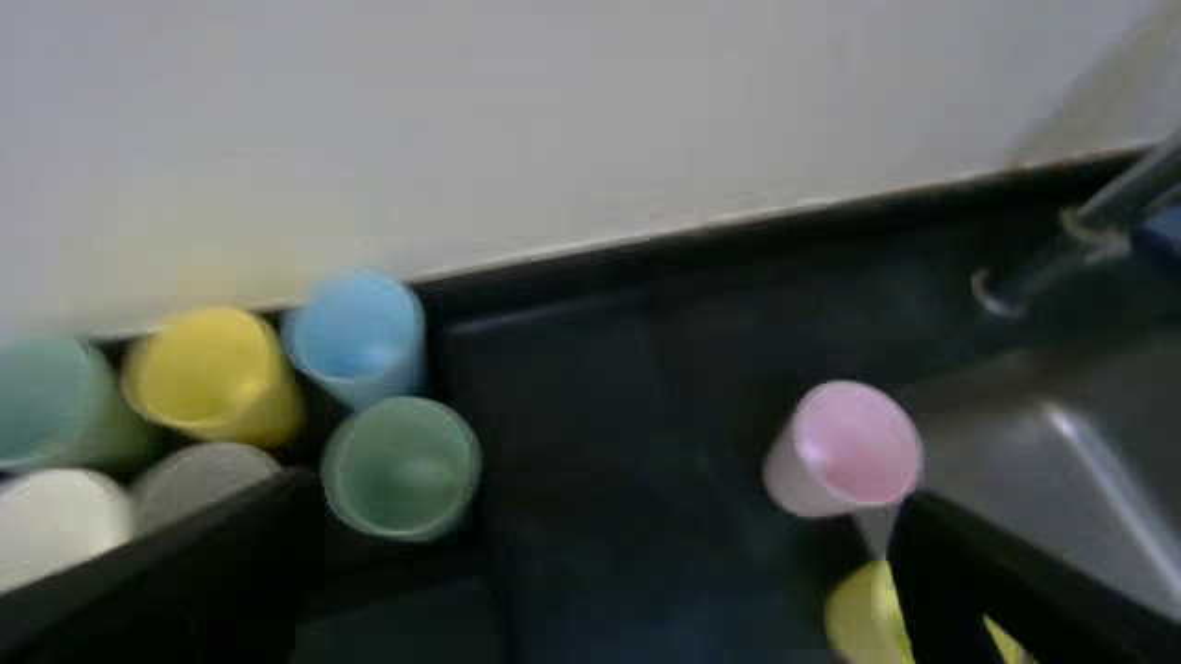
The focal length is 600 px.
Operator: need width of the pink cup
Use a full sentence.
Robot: The pink cup is approximately 0.093 m in width.
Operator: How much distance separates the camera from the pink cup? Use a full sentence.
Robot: The camera is separated from the pink cup by 0.388 m.
